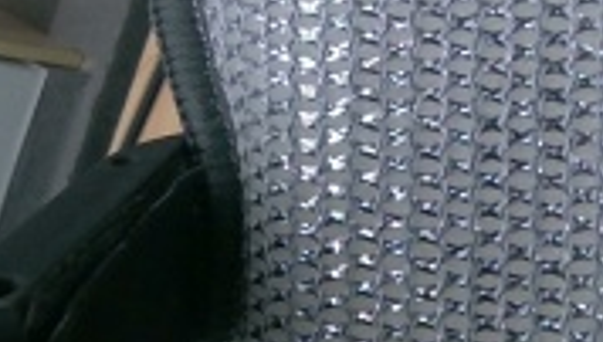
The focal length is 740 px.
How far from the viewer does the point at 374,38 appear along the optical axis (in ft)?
0.251

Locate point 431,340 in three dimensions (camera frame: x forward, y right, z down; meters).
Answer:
(0.080, 0.014, 0.018)

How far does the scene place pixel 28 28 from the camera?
58.00 inches

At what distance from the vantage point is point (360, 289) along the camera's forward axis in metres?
0.081

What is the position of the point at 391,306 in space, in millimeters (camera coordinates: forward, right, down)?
(80, 10, 15)

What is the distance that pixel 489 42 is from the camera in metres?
0.075

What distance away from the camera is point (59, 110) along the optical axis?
1.376 metres

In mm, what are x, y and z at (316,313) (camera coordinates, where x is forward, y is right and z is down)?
(83, 2, 15)

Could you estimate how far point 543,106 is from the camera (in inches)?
2.94

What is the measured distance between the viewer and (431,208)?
0.255 feet

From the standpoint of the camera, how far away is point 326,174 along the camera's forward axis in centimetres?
8.0

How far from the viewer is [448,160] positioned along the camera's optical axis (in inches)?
3.03

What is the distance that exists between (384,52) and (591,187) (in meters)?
0.026
